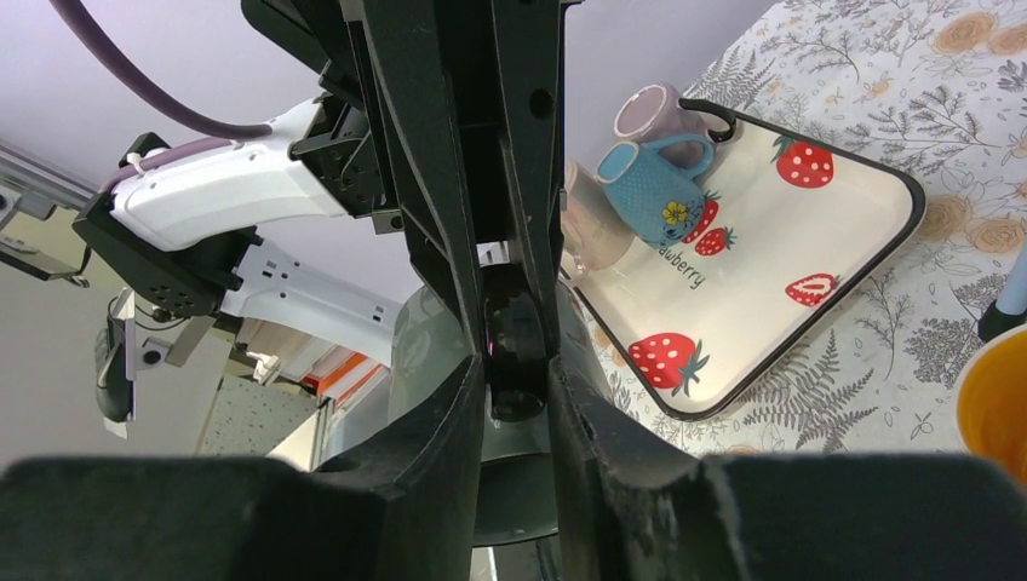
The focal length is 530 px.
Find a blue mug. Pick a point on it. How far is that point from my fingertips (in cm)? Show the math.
Where the fingertips would meet: at (515, 361), depth ≈ 14.9 cm
Blue mug: at (654, 194), depth ≈ 52.0 cm
Forward = object depth - fingertip depth = 52.0 - 14.9 = 37.1 cm
Right of the fingertips ≈ 13.6 cm
Down from the fingertips ≈ -12.0 cm
Total distance = √(forward² + right² + down²) = √(37.1² + 13.6² + (-12.0)²) = 41.3 cm
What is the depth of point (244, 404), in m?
2.466
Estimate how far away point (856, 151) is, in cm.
45.6
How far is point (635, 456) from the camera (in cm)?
7.4
